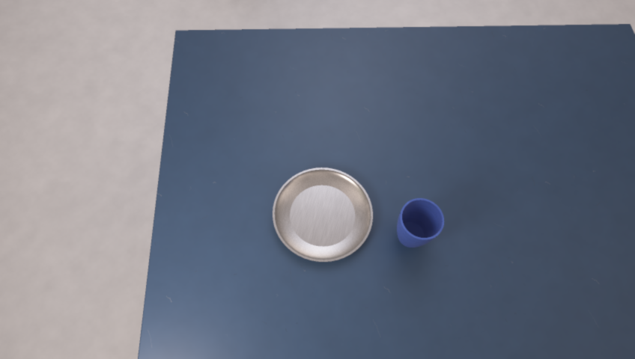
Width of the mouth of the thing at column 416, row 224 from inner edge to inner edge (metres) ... 0.067
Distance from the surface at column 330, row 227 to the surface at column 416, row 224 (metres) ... 0.160
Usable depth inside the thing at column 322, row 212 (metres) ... 0.013
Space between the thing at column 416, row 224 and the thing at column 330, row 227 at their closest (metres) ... 0.045
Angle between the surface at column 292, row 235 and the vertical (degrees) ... 74
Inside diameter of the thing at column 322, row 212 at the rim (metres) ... 0.178
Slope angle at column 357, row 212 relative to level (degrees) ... 13
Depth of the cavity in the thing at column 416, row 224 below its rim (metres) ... 0.082
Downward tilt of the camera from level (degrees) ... 65
